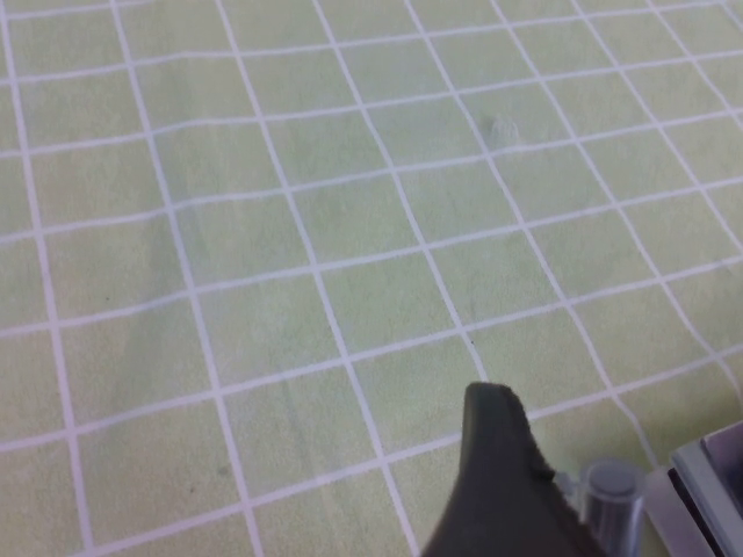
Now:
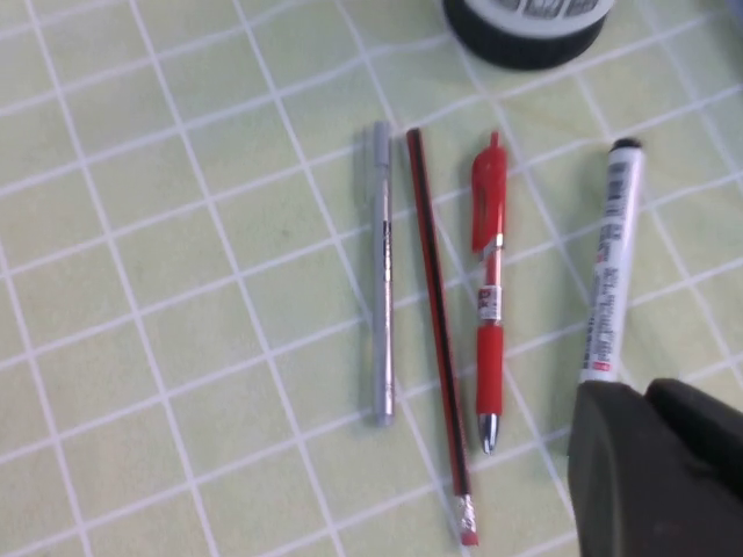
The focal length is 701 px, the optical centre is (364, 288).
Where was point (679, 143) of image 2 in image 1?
out of view
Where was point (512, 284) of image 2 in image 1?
out of view
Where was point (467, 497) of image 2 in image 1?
out of view
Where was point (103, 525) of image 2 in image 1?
out of view
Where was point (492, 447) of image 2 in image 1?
out of view
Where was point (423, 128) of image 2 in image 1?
out of view
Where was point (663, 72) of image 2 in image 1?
out of view
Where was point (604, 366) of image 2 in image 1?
out of view
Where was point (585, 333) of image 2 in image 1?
out of view
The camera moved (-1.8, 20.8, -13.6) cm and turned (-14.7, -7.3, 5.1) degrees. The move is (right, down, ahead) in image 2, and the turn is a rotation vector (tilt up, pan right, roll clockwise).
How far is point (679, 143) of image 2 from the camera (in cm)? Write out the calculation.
In image 1: out of view, so can't triangulate
Depth by eye ≈ 33.7 cm
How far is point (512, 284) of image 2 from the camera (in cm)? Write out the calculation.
In image 1: out of view, so can't triangulate
Depth by eye ≈ 32.0 cm
